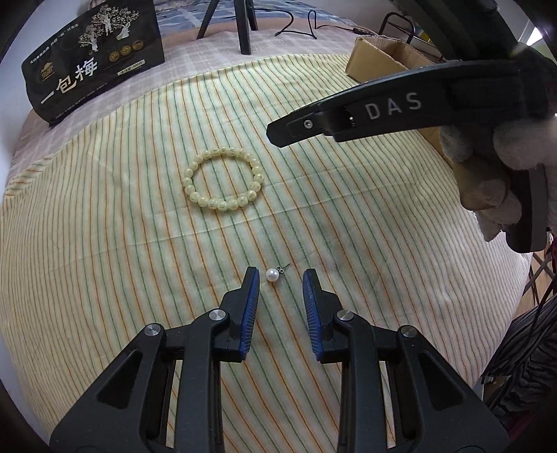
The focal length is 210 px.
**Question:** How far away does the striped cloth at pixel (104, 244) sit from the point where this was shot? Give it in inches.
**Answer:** I'd estimate 4.8 in.

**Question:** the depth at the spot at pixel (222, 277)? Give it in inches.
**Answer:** I'd say 5.1 in.

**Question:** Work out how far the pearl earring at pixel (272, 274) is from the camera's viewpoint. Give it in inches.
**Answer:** I'd say 5.2 in.

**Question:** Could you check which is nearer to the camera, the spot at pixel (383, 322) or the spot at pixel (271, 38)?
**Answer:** The spot at pixel (383, 322), it seems.

